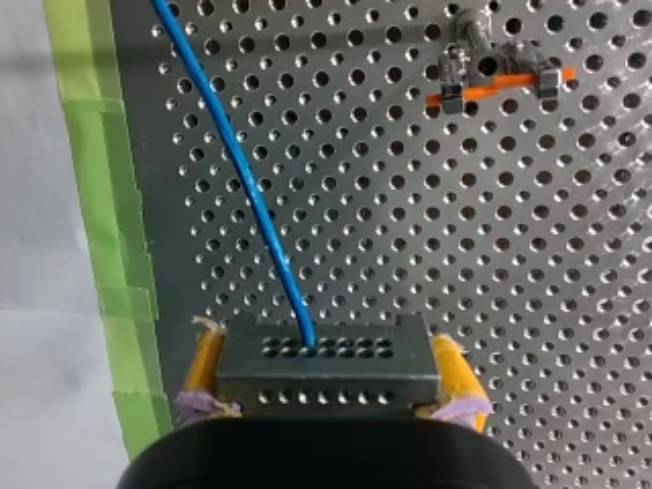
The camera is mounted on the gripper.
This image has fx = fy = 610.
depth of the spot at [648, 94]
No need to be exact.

Measured from the camera, the spot at [648, 94] is 12 inches away.

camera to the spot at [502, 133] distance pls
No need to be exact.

The spot at [502, 133] is at a depth of 13 inches.

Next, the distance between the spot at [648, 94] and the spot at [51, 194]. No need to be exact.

Straight-line distance, the spot at [648, 94] to the spot at [51, 194]: 14 inches.

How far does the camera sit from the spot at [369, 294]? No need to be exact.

From where the picture was taken, the spot at [369, 294] is about 15 inches away.

